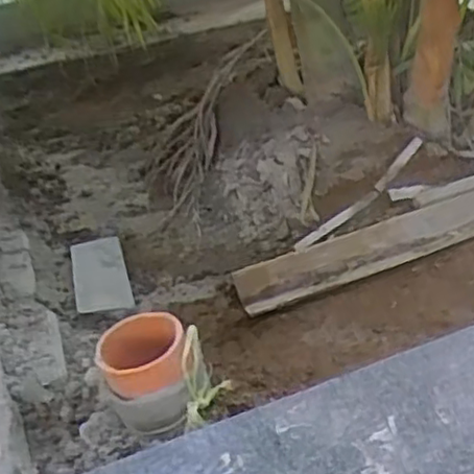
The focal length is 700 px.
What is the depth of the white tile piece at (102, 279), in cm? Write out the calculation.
Edges: (99, 238), (108, 311)
Actual size ≈ 10.4 cm
Size in the image = √((108 − 99)² + (311 − 238)²) = 74 px
Depth = focal length × actual size / size in the image = 700 × 10.4 / 74 = 98.4 cm
